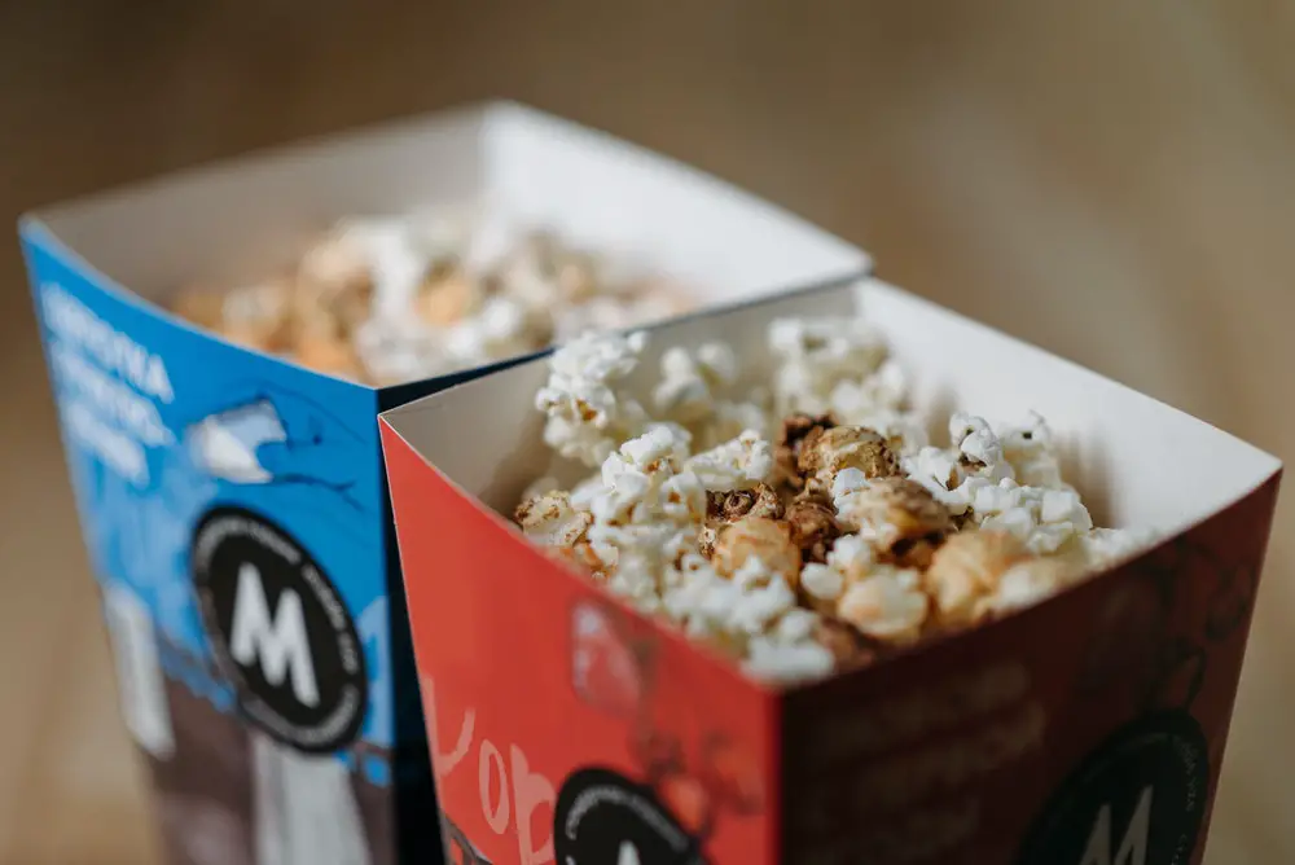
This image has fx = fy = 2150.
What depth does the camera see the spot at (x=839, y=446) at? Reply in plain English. 341 mm.
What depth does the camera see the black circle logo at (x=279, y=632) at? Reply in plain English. 385 mm.
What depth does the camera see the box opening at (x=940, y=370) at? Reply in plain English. 374 mm.
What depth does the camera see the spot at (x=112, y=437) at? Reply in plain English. 405 mm.
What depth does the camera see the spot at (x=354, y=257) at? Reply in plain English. 473 mm.
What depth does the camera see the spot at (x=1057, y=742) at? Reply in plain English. 295 mm.
